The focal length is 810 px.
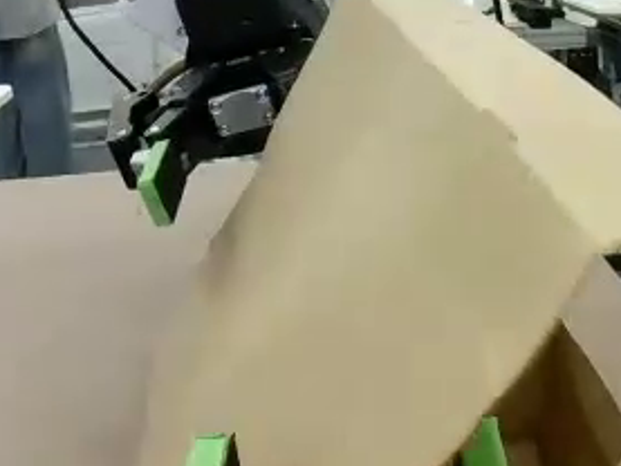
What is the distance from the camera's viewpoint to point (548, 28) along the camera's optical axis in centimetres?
221.3

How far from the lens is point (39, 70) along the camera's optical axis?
8.602ft

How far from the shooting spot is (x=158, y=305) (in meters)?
0.566

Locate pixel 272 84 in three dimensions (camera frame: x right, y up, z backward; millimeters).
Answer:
(-19, 73, -392)

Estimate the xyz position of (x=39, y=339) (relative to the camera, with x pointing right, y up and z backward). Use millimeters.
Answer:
(-186, -72, -533)

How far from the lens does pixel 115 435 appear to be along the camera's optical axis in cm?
43.5

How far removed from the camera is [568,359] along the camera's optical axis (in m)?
0.349

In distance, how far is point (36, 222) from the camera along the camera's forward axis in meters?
0.723

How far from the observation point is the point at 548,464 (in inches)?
15.19

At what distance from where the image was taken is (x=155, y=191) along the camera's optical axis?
0.356 metres

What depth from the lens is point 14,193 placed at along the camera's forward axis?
0.803 m

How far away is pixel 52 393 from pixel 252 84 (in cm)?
22.7

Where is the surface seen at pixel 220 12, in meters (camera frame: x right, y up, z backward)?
(-0.046, 0.112, -0.403)
